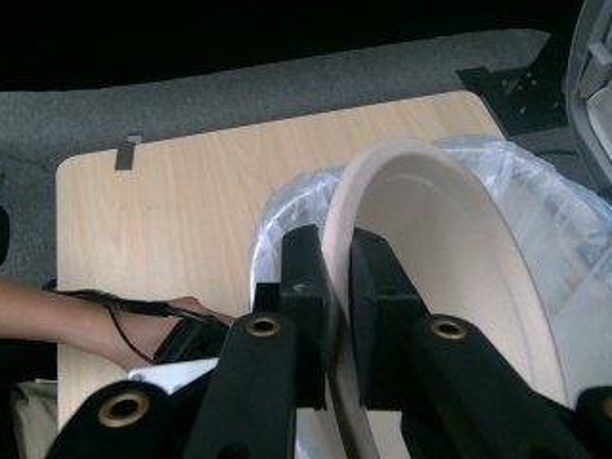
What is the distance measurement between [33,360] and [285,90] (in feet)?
3.702

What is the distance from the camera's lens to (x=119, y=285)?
450 millimetres

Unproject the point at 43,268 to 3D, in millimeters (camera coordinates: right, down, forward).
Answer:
(-732, 109, 1122)

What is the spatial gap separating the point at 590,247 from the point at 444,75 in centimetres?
143.2

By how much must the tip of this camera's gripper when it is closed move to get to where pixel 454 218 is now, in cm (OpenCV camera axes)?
(6.4, -1.1, 8.1)

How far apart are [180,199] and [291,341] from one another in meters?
0.468

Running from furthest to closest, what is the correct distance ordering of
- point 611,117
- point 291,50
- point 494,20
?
point 494,20
point 291,50
point 611,117

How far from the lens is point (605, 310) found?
0.784ft

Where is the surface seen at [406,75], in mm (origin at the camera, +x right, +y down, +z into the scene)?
(357, -549, 1496)

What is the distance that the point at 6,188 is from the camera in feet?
4.019

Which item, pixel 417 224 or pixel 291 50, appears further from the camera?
pixel 291 50

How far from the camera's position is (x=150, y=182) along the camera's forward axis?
515mm

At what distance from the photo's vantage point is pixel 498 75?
1.525 m

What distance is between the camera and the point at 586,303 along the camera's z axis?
246mm

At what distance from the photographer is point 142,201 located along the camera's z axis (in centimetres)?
50.1

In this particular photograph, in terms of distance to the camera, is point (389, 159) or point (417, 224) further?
point (417, 224)

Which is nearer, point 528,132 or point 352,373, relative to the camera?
point 352,373

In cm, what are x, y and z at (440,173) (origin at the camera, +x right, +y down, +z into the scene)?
(5.8, -2.4, 18.2)

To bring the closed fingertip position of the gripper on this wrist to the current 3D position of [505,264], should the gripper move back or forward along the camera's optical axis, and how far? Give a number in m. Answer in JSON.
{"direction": "forward", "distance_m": 0.080}

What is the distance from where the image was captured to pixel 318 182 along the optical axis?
24.0 centimetres

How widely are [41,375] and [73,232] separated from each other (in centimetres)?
22.1

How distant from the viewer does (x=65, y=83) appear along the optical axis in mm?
1185

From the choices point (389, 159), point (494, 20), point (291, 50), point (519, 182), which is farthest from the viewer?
point (494, 20)

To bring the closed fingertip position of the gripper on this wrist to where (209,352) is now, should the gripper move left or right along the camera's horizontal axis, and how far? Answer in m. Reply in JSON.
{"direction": "left", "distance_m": 0.076}

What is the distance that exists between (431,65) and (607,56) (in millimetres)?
1454

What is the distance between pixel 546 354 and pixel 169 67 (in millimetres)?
1284

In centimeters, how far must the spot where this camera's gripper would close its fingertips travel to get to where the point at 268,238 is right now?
11.0
